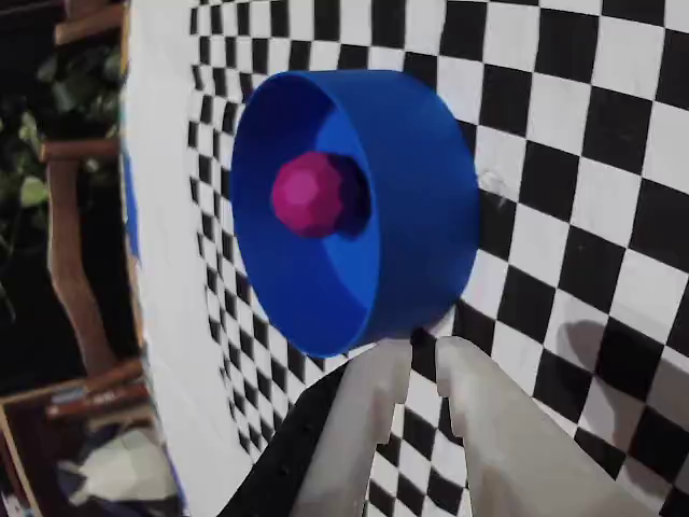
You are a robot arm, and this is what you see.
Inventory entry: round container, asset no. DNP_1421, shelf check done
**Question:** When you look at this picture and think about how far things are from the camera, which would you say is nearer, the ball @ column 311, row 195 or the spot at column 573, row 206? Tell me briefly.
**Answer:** Going with the spot at column 573, row 206.

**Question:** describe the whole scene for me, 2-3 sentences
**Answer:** A round blue container holding a pink faceted ball sits on a black and white checkered surface. Pale gripper fingers reach in from the bottom edge. Blurry wooden items and some greenery show in the background on the left.

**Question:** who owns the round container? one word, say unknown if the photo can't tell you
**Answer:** Unknown

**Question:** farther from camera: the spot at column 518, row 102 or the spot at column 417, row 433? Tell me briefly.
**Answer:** The farther one is the spot at column 417, row 433.

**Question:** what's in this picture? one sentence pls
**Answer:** A gripper is next to a blue round container with a pink faceted ball inside, on a checkered surface.

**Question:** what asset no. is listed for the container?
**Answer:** DNP_1421

